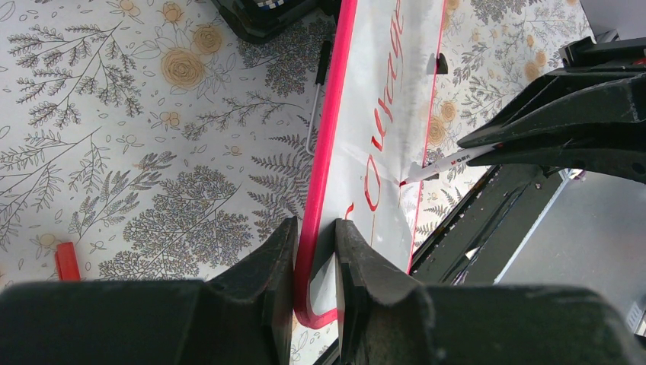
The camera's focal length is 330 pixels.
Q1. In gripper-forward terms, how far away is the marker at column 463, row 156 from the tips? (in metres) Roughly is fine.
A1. 0.10 m

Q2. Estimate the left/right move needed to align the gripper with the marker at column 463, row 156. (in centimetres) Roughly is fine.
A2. right 11 cm

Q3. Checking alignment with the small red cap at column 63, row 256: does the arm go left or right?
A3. left

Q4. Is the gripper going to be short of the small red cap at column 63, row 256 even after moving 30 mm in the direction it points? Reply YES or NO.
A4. YES

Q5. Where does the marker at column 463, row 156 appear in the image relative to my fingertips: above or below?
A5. above

